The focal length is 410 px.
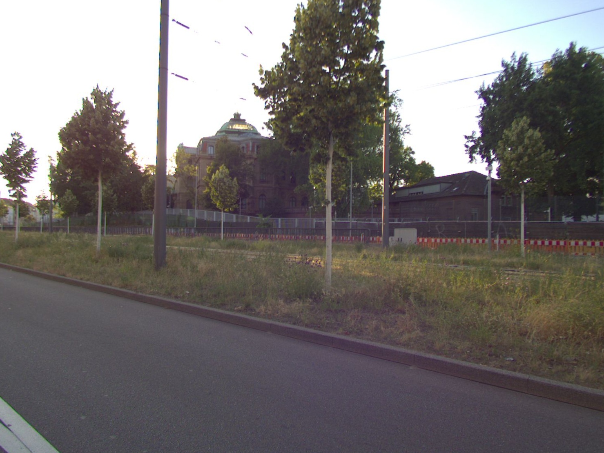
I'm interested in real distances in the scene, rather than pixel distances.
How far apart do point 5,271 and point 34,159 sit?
11.0 meters

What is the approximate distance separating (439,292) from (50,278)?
9617 mm

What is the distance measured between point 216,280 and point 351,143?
445 centimetres

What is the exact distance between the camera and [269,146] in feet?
249

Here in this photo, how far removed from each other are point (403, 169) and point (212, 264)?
69366mm

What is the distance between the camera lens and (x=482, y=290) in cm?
832

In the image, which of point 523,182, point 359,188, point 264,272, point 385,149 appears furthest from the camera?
point 359,188

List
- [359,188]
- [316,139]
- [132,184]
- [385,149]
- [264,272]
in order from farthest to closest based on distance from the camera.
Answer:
[132,184], [359,188], [385,149], [264,272], [316,139]

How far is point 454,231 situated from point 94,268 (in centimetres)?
3064

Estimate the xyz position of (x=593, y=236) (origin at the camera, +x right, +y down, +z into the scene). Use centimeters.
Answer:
(1991, 65, 2982)

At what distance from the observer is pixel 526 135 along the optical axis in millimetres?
18356

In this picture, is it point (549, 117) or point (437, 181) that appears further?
point (437, 181)

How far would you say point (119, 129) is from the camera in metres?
13.6

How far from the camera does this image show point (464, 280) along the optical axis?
8.91 meters

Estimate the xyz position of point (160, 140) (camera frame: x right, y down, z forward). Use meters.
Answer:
(-4.06, -2.39, 11.32)

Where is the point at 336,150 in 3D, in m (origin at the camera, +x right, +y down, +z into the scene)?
(0.66, -1.44, 8.03)

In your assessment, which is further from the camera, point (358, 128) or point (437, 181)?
point (437, 181)

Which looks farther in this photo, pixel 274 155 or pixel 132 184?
pixel 274 155

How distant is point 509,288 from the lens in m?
8.82

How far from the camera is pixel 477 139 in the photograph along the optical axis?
43001 mm

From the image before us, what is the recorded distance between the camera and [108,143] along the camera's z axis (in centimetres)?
1368

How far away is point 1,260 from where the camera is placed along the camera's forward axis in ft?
47.0

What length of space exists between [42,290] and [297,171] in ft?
237
